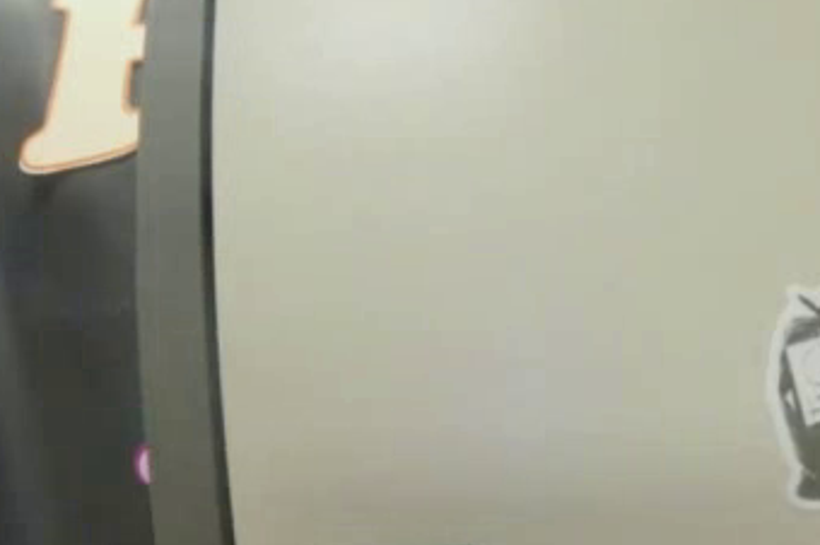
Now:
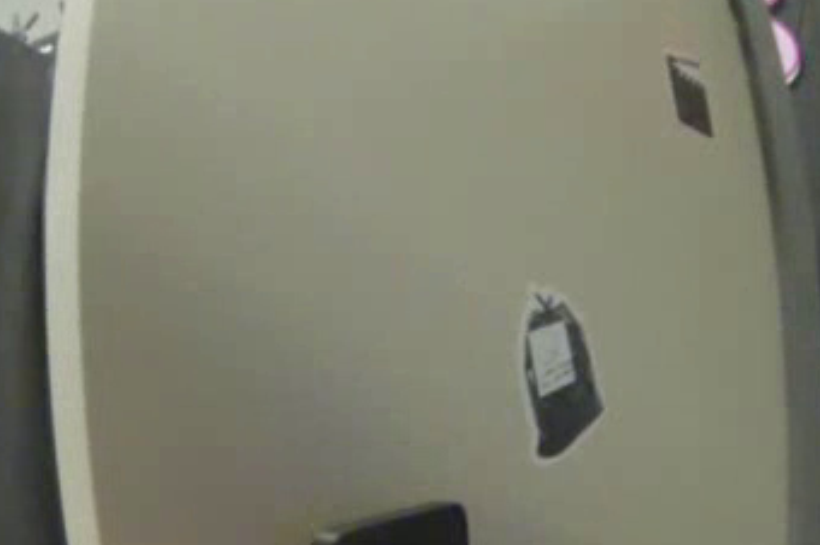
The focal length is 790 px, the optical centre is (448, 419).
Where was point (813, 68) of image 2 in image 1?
out of view
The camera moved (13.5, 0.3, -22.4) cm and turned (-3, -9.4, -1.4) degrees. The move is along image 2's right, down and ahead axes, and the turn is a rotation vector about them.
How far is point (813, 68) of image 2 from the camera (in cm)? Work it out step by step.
Match in image 1: out of view, so can't triangulate
Depth by eye ≈ 76.6 cm
